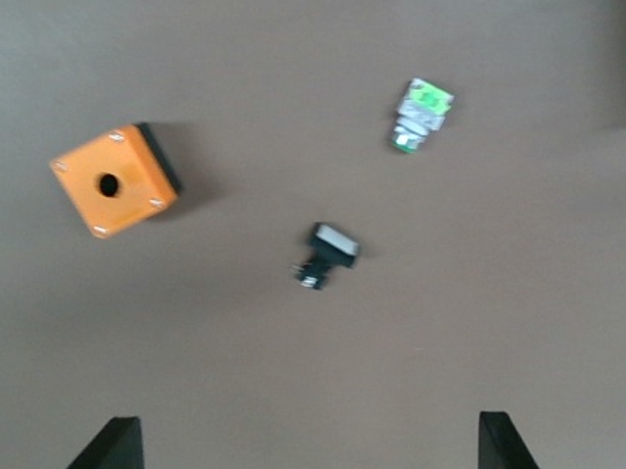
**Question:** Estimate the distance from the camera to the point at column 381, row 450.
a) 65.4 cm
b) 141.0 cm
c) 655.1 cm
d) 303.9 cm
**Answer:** a) 65.4 cm

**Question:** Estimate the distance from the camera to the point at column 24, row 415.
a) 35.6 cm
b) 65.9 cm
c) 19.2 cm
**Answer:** b) 65.9 cm

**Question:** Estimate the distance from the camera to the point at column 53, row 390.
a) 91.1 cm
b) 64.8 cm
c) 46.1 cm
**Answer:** b) 64.8 cm

